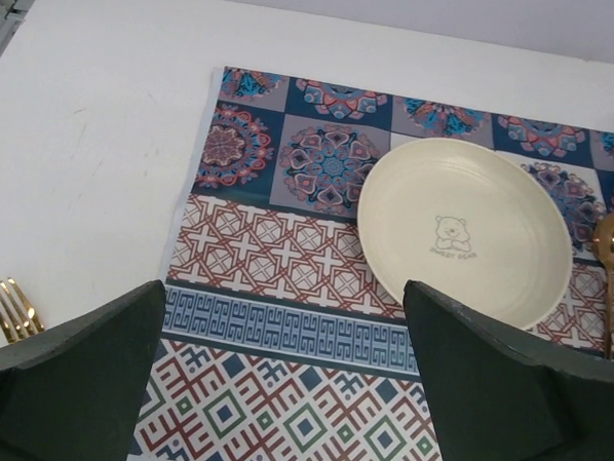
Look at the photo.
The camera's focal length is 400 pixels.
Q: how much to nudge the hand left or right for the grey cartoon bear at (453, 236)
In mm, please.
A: It comes to 158 mm right.
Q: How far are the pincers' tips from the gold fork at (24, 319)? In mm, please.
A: Estimated at 269 mm.
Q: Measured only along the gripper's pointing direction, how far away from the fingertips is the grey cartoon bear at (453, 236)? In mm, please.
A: The grey cartoon bear at (453, 236): 166 mm.
